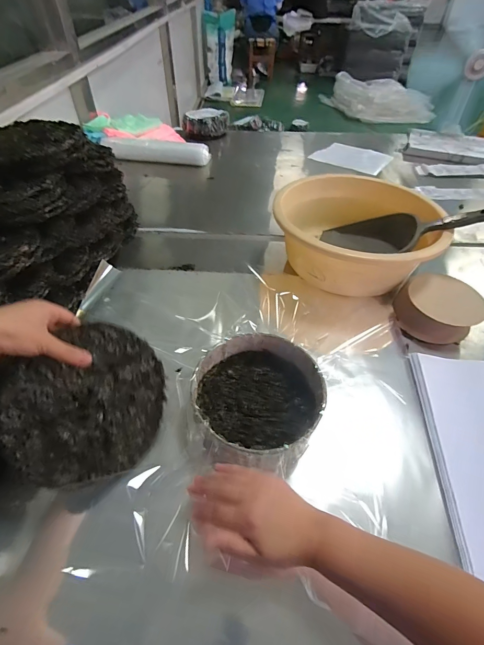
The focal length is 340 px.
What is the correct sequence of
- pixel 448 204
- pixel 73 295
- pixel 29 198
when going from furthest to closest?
1. pixel 448 204
2. pixel 73 295
3. pixel 29 198

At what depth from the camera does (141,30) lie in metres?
1.76

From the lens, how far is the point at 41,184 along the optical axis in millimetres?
552

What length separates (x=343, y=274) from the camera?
0.70 meters

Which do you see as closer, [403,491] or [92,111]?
[403,491]

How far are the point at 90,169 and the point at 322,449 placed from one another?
66.6 cm

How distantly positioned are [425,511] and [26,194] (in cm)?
74.6

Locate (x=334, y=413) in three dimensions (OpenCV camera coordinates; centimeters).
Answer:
(14.9, 14.7, 54.3)

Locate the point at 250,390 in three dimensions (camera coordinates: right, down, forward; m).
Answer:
(0.013, 0.110, 0.540)

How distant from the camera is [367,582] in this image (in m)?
0.32

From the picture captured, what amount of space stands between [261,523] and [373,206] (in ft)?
2.45

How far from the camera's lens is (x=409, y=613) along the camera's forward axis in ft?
0.96

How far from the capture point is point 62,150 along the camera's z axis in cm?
58.0

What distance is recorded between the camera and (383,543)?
1.071 ft

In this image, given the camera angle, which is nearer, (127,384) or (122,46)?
(127,384)

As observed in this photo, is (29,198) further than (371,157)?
No

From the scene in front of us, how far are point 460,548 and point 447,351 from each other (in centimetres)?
33.1

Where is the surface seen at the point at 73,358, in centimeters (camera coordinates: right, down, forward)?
(-20.6, 4.4, 41.1)

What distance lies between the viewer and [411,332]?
64.6 centimetres

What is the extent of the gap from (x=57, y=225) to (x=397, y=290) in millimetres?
673

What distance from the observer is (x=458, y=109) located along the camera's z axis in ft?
4.36

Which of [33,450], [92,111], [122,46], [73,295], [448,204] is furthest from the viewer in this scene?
[122,46]

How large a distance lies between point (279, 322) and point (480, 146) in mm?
1253
